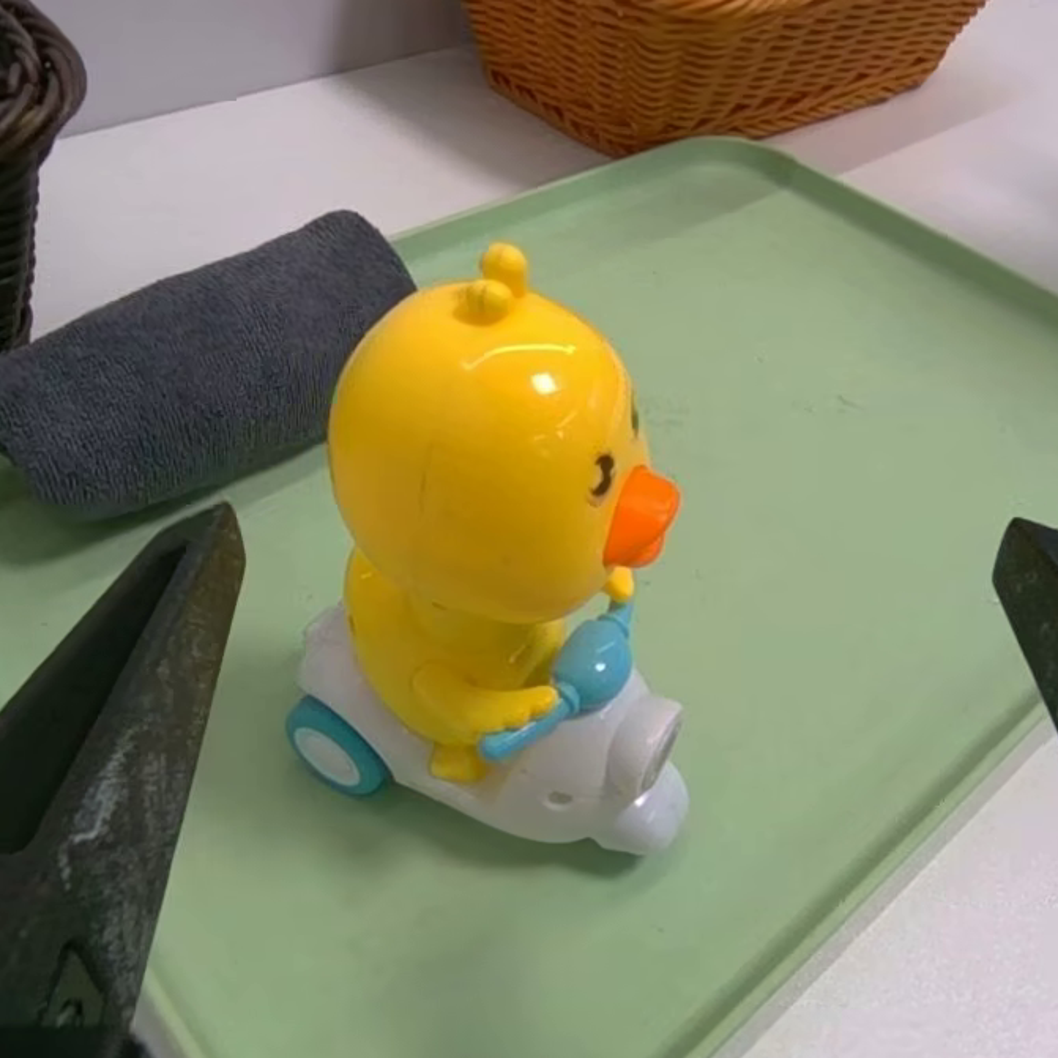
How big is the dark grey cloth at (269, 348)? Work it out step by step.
Real span ~ 12.0 cm
Edge pixels: (11, 463), (412, 285)
Apparent span = sqrt((412 - 11)**2 + (463 - 285)**2) = 439 px
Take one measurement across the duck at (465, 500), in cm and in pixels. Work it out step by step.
Real span ~ 5.4 cm
Edge pixels: (340, 373), (575, 612)
Apparent span = sqrt((575 - 340)**2 + (612 - 373)**2) = 335 px
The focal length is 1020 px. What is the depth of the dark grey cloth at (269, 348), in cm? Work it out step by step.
Distance from the camera = focal length * real span / apparent span = 1020 * 12.0 / 439 = 27.9 cm
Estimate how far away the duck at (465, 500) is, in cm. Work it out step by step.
Distance from the camera = focal length * real span / apparent span = 1020 * 5.4 / 335 = 16.4 cm
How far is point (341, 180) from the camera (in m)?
0.424
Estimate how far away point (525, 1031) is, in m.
0.195
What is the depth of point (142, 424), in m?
0.252
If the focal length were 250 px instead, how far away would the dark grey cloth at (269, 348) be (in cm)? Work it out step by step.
Distance from the camera = focal length * real span / apparent span = 250 * 12.0 / 439 = 6.8 cm
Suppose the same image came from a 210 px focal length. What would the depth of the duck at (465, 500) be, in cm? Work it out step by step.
Distance from the camera = focal length * real span / apparent span = 210 * 5.4 / 335 = 3.4 cm
